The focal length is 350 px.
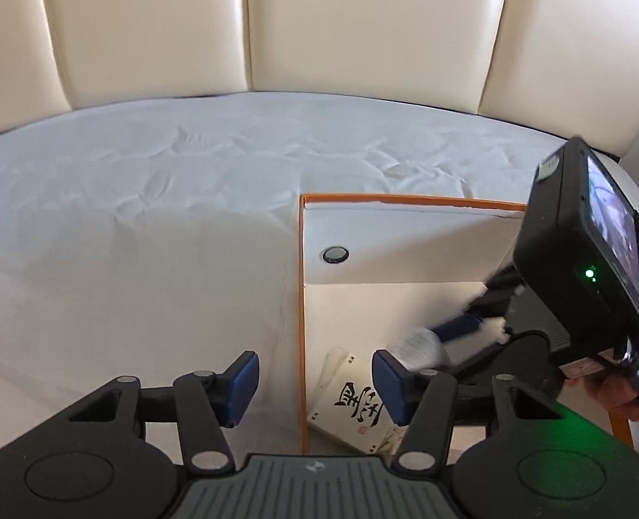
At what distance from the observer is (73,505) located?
38 millimetres

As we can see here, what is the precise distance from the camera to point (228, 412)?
9.7 centimetres

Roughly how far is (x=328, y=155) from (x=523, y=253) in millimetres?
422

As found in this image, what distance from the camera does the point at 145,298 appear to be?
333 millimetres

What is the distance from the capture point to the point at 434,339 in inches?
10.23

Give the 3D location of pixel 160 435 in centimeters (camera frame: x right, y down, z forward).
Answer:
(-12.6, 13.8, 23.5)

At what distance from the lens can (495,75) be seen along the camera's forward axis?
21.93 inches

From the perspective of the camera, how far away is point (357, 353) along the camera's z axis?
0.973ft

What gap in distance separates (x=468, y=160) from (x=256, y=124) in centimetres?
35.1

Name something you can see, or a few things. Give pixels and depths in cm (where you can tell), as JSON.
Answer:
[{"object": "white sheet", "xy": [124, 243], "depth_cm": 38.1}, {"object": "calligraphy box", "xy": [353, 404], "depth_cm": 24.1}, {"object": "jar", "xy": [418, 348], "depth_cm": 25.8}, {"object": "orange-rimmed white box", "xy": [305, 312]}, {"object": "cream padded headboard", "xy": [361, 29], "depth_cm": 52.7}]

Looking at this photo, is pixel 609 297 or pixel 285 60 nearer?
pixel 609 297

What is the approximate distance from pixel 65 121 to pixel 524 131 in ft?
3.349

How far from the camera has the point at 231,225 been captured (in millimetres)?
404

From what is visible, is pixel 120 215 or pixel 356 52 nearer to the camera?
pixel 120 215

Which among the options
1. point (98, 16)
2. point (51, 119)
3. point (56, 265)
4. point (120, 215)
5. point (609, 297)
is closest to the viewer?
point (609, 297)

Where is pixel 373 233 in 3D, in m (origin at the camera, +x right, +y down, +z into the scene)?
(0.046, -0.022, 0.295)

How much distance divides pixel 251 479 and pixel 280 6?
2.168 ft

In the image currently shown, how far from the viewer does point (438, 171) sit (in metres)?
0.485
